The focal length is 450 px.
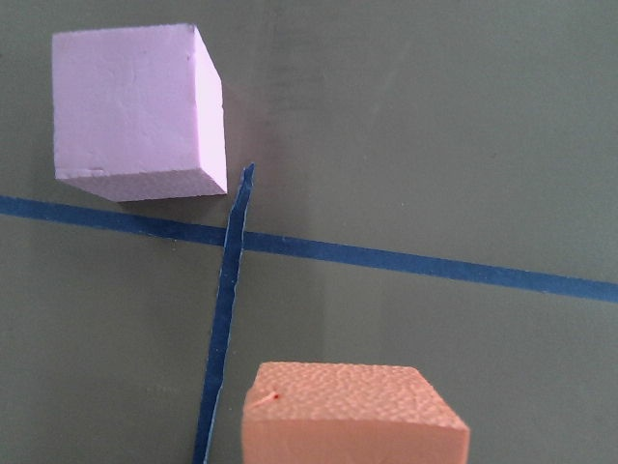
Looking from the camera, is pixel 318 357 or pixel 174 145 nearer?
pixel 174 145

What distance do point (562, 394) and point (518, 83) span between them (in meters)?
0.170

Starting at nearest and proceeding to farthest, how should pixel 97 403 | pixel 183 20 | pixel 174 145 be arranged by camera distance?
pixel 174 145
pixel 97 403
pixel 183 20

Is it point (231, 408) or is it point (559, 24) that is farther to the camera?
point (559, 24)

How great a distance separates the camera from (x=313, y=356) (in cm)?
23.5

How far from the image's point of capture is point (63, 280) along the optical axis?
23.6 cm

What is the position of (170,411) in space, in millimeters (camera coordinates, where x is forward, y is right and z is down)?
(231, -72, 91)

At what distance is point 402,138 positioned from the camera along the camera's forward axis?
24.7cm

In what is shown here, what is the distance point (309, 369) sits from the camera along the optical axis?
0.114m

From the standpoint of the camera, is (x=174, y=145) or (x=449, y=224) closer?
(x=174, y=145)

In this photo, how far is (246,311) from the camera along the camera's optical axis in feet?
0.776

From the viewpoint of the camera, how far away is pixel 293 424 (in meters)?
0.091

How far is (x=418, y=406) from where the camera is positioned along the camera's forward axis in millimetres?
97

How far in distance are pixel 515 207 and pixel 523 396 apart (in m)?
0.100

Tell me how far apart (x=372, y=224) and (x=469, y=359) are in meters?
0.087

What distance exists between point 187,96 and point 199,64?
1.6 cm

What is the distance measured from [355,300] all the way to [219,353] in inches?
3.01

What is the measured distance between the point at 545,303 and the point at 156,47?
8.97 inches

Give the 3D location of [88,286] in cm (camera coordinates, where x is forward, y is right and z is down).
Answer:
(23.6, -11.6, 2.7)

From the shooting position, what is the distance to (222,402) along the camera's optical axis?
23.2 cm

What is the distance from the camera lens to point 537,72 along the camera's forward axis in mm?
252

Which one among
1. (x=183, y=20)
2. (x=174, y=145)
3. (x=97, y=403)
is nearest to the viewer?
(x=174, y=145)

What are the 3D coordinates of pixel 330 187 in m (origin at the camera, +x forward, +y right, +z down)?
(0.244, 0.012, -0.026)
